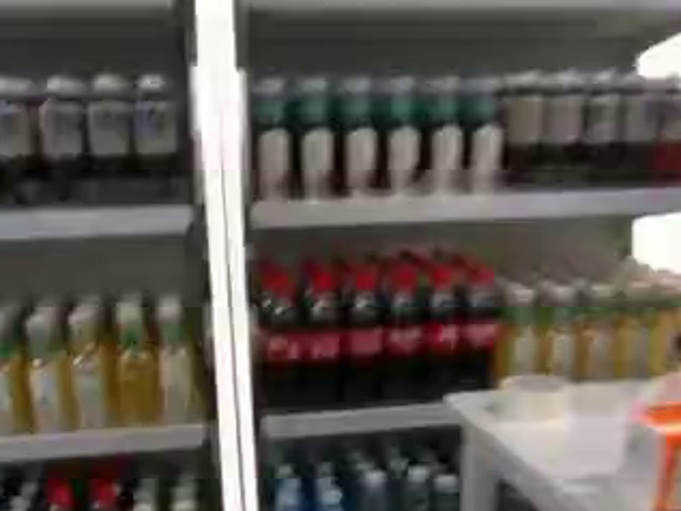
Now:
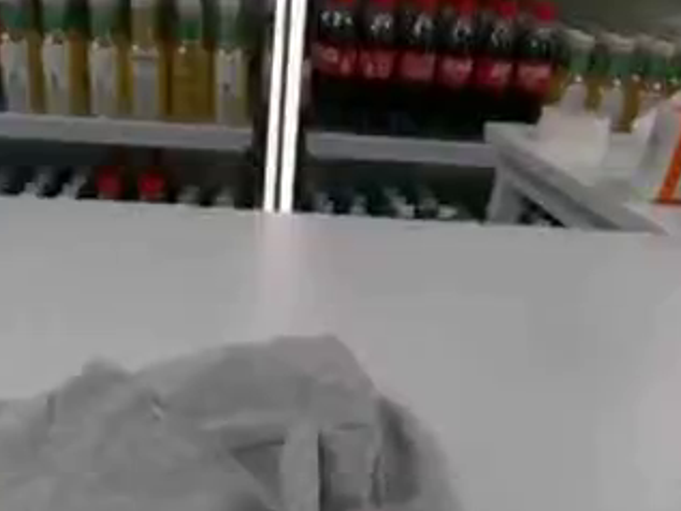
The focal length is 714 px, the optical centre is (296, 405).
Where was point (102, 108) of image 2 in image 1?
[46, 423]
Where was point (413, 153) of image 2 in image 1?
[374, 424]
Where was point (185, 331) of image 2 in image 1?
out of view
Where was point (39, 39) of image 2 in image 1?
out of view
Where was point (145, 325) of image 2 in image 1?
out of view
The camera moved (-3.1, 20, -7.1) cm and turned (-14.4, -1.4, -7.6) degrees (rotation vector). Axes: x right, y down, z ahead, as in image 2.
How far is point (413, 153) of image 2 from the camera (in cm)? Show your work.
In image 1: (374, 424)
Lens distortion: small
Without the rotation = (374, 424) rotated by (14.4, 1.4, 7.6) degrees = (403, 254)
Shift in y = 254 - 153 = 101 px
Pixels from centre = 254 - 405 = -151 px
Depth = (focal length · move down - pixels from centre · move ahead) / shift = (714 · 20 - (-151) · (-7.1)) / 101 = (14280 - 1072.1) / 101 = 13207.9 / 101 = 130.8 cm
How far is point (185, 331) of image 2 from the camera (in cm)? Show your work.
In image 1: out of view, so can't triangulate
Estimated depth ≈ 38.0 cm
